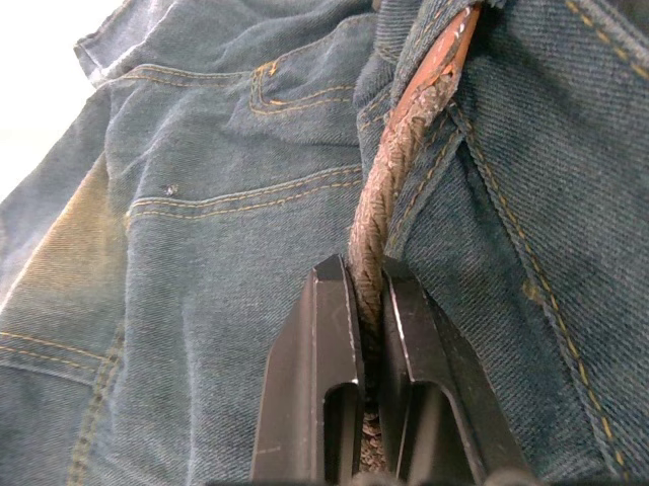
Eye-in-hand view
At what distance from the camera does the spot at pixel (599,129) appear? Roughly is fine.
Roughly 86 millimetres.

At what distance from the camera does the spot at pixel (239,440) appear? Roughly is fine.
Roughly 120 millimetres.

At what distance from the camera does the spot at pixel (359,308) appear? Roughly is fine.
Roughly 77 millimetres.

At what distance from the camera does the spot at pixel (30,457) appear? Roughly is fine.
Roughly 168 millimetres.

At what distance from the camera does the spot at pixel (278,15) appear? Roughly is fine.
Roughly 213 millimetres.

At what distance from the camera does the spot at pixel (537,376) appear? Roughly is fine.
Roughly 91 millimetres.

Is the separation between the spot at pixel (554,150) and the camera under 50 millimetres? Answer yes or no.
no

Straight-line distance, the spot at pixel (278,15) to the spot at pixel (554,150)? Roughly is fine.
Somewhere around 174 millimetres.

